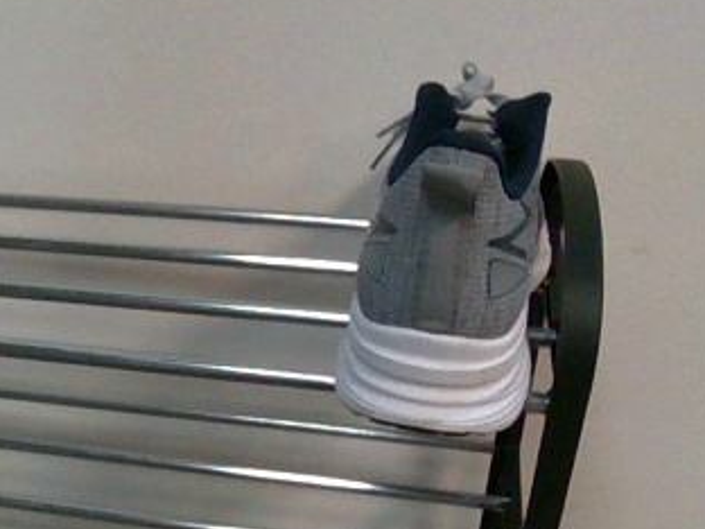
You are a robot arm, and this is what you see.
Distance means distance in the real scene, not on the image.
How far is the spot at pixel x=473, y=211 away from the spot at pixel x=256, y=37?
250 mm.

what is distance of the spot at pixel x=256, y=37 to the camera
534 mm.

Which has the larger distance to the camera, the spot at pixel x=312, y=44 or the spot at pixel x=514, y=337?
The spot at pixel x=312, y=44.

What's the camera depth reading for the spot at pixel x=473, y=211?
332 mm.

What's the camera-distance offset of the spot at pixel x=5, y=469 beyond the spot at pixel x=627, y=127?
176 mm.

